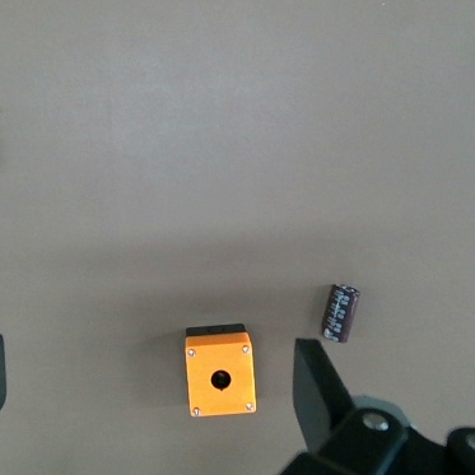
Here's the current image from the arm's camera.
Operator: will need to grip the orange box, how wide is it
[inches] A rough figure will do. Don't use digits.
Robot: Three inches
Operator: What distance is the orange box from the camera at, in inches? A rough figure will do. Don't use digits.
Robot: Twenty-one inches
